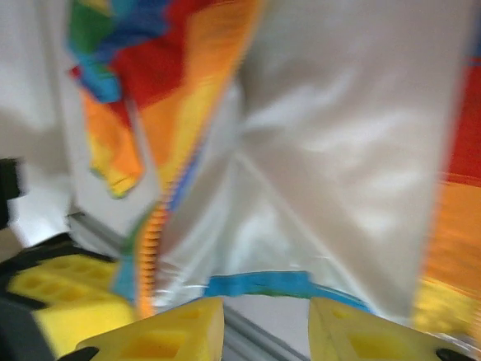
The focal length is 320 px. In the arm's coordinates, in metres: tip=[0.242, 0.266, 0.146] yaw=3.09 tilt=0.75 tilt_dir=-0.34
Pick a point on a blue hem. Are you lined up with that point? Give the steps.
Blue hem: pixel (263, 284)
Spot straight below the gripper: (416, 211)
Error right in the image ≈ -0.121 m
Error up in the image ≈ -0.097 m
Image right, in the arm's axes = (cos(yaw), sin(yaw)) = (cos(3.09), sin(3.09)) = (-0.999, 0.052)
Image up, in the arm's axes = (-sin(yaw), cos(yaw)) = (-0.052, -0.999)
Move = error right · image right + error up · image up = -0.121 · (-0.999, 0.052) + (-0.097) · (-0.052, -0.999) = (0.126, 0.091) m
New position = tip + move = (0.242, 0.266) + (0.126, 0.091) = (0.368, 0.357) m
Length of the move = √(0.126² + 0.091²) = 0.155 m
Lined up (within 0.02 m)? 0.155 ≥ 0.02, so no
